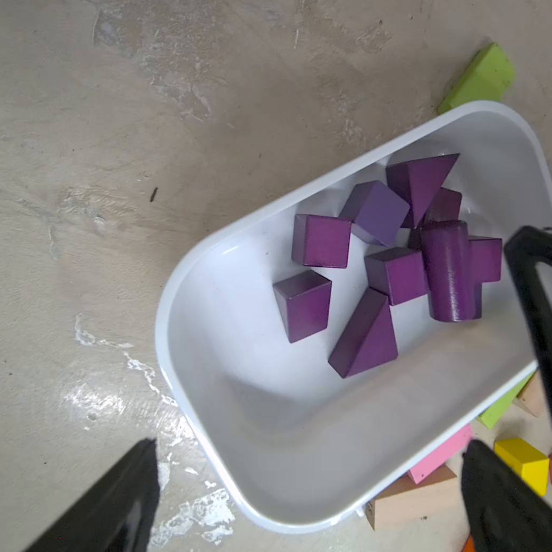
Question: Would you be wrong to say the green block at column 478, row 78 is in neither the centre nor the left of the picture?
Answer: No

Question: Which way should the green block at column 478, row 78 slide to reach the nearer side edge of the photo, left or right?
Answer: Right

